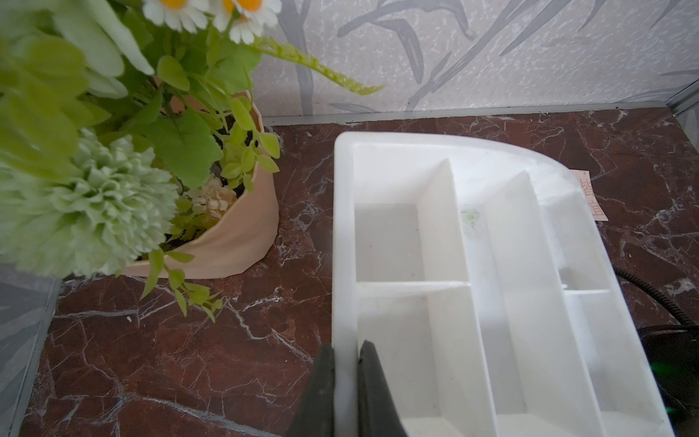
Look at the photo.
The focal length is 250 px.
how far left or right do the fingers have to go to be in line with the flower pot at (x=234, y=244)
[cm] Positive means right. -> -10.7
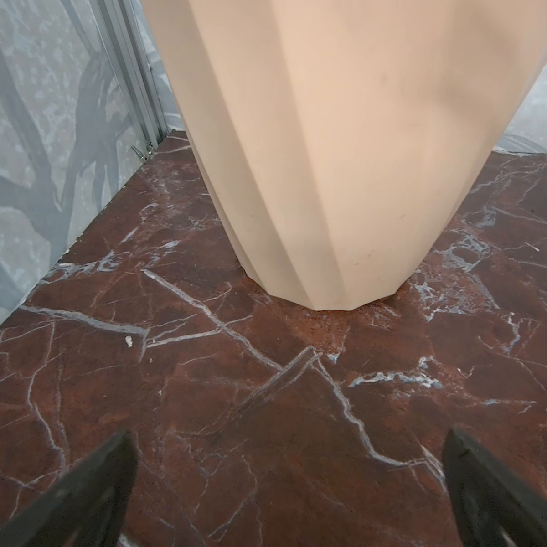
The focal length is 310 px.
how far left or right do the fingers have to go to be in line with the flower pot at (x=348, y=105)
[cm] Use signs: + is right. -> 2.0
